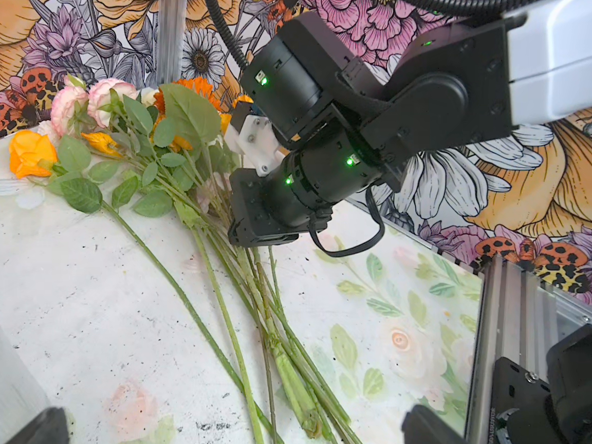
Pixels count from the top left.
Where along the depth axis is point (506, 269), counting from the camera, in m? I'd say 0.624 m.
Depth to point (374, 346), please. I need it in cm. About 42.9 cm.
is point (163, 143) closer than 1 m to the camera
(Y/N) Y
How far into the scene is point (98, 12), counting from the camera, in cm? I'd estimate 55.8 cm.
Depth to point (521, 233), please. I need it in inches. 24.2 in from the camera.
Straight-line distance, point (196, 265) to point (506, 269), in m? About 0.502 m apart.
